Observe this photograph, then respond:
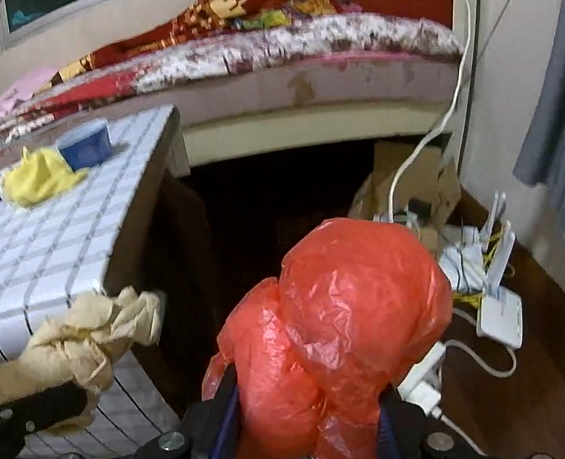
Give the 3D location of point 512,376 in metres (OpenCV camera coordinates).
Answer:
(0.450, 0.272, 0.544)

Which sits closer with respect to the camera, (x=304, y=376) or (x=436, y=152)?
(x=304, y=376)

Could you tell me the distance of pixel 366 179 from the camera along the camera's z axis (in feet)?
3.298

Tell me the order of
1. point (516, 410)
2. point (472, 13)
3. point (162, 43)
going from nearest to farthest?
point (516, 410), point (472, 13), point (162, 43)

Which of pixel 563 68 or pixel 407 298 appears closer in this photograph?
pixel 407 298

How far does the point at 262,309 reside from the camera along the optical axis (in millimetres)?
105

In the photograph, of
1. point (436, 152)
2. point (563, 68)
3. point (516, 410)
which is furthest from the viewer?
point (436, 152)

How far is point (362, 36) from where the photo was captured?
2.391 ft

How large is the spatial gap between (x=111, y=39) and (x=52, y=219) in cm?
199.7

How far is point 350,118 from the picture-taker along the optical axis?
32.35 inches

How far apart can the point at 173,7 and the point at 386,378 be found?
2.270 m

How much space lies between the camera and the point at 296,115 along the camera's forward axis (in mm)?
792

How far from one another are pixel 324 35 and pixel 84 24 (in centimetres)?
180.1

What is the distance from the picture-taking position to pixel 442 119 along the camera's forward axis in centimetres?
86.0

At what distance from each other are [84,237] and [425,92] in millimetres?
822

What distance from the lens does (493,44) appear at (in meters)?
0.689

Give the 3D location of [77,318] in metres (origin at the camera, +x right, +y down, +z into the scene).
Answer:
(-0.111, 0.044, 0.163)

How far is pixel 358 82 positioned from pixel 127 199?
628 millimetres

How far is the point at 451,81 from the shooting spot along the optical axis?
2.583 feet

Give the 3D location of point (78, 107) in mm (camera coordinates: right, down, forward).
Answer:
(-454, -289, 670)

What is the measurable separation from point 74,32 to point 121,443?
227.2 centimetres

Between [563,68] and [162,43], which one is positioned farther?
[162,43]

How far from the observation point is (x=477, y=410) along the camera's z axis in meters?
0.504
